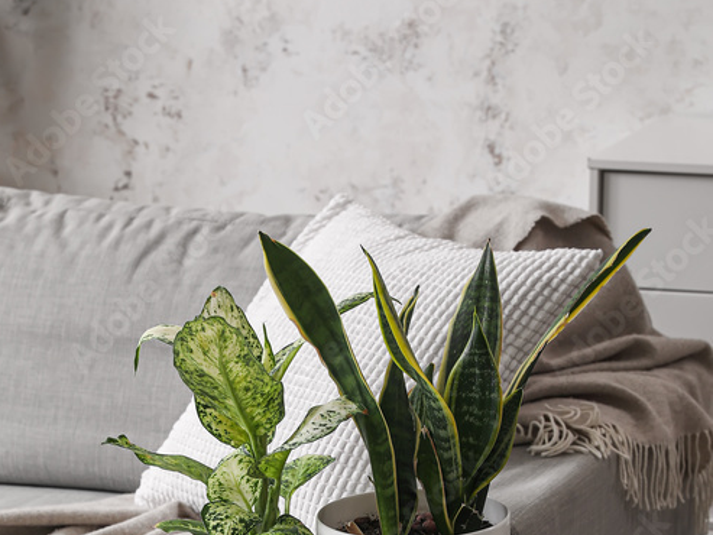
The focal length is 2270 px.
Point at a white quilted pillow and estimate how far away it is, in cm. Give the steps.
Position in the image: (428, 333)
Edges: (138, 489), (598, 250)
Span in the image = sqrt((598 - 138)**2 + (489 - 250)**2) = 518 px
Physical span ~ 58.0 cm
Depth = focal length * physical span / span in the image = 2270 * 58.0 / 518 = 254.2 cm
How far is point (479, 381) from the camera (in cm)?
203.2
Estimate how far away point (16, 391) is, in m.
3.058
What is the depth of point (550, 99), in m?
4.168
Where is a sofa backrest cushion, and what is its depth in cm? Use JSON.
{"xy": [64, 330], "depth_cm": 303.4}
